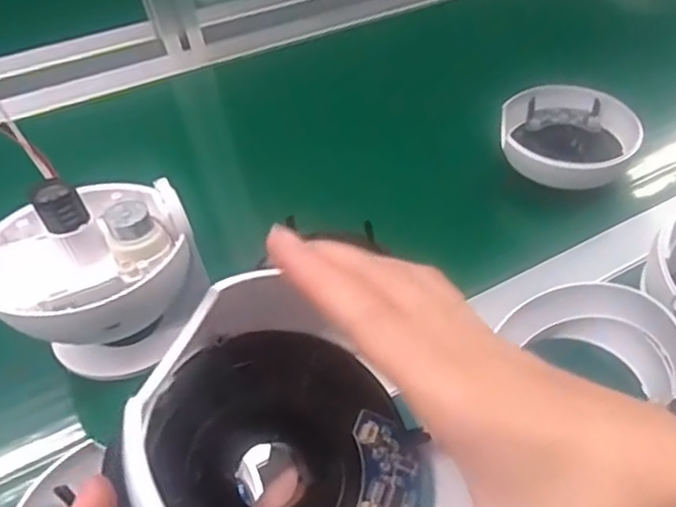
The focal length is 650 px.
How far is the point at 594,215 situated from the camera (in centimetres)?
102.9

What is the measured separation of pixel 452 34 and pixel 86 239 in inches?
31.77

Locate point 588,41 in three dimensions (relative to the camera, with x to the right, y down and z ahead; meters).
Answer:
(0.364, -0.305, 0.934)

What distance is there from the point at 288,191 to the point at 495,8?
0.483 meters

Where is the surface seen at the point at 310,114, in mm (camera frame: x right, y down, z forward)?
(-38, -238, 1208)

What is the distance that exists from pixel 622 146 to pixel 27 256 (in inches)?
17.65

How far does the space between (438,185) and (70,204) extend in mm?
847

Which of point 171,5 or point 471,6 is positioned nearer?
point 171,5

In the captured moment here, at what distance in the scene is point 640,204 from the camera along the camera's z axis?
3.149ft

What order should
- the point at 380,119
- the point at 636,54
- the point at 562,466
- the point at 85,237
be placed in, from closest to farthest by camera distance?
the point at 562,466 → the point at 85,237 → the point at 636,54 → the point at 380,119

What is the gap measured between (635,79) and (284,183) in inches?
25.09

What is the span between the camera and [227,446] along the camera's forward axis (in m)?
0.230

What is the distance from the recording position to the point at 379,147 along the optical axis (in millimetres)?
1196

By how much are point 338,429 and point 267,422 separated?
26mm

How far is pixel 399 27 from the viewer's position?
43.50 inches

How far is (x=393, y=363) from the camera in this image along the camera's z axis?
17.9 centimetres

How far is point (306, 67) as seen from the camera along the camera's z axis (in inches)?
46.47

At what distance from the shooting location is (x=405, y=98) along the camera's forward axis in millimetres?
1147

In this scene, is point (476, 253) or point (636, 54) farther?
point (476, 253)

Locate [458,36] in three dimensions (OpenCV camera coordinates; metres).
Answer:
(0.198, -0.340, 1.065)

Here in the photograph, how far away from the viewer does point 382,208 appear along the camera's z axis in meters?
1.236

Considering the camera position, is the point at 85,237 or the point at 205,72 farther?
the point at 205,72

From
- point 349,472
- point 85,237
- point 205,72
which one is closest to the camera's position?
point 349,472
